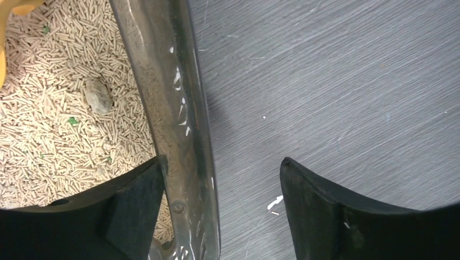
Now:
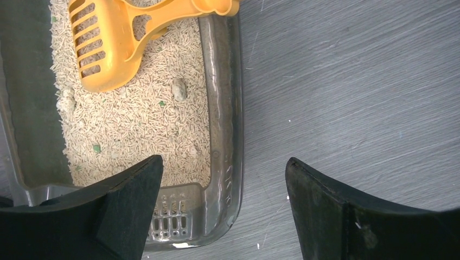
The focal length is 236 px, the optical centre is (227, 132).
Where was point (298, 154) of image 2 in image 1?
[277, 157]
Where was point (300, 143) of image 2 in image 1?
[279, 143]
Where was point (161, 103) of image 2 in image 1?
[71, 120]
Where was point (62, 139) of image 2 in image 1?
out of view
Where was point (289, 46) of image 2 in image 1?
[257, 13]
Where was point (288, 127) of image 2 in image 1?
[263, 126]
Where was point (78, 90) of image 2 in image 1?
out of view
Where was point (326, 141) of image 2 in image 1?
[309, 137]
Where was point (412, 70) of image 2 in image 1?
[404, 39]
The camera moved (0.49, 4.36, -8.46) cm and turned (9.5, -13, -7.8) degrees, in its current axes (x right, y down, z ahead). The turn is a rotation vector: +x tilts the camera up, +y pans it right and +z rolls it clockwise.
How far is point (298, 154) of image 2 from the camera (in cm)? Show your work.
Match in image 1: (277, 157)
Lens distortion: small
Without the rotation = (277, 157) rotated by (-9.5, 13, 7.8) degrees = (333, 213)
Disparity in y = 213 - 154 = 59 px
Pixels from centre = 213 - 132 = 81 px
Depth = (focal length * move down - pixels from centre * move ahead) / disparity = (236 * 4.36 - 81 * (-8.46)) / 59 = (1028.96 - (-685.26)) / 59 = 1714.22 / 59 = 29.1 cm
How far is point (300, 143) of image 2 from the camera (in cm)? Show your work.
Match in image 1: (279, 143)
Lens distortion: small
Without the rotation = (279, 143) rotated by (-9.5, 13, 7.8) degrees = (336, 197)
Disparity in y = 197 - 143 = 54 px
Pixels from centre = 197 - 132 = 65 px
Depth = (focal length * move down - pixels from centre * move ahead) / disparity = (236 * 4.36 - 65 * (-8.46)) / 54 = (1028.96 - (-549.9)) / 54 = 1578.86 / 54 = 29.2 cm
